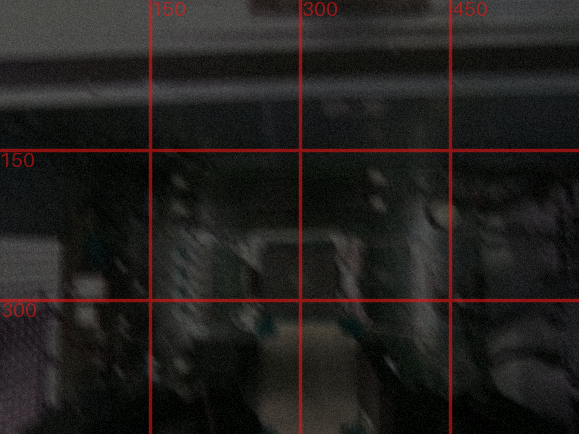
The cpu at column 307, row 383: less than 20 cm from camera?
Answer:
Yes.
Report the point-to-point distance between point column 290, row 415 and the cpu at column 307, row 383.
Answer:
1.5 cm.
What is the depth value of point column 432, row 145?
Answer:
24.0 cm.
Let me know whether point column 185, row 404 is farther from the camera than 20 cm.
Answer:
No.
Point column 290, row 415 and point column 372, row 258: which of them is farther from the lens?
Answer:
Point column 372, row 258.
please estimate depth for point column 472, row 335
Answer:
27.2 cm.
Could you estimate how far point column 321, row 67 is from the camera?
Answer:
13.6 cm.
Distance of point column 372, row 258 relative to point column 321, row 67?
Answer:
17.4 cm.
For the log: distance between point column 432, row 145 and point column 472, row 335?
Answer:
14.9 cm.
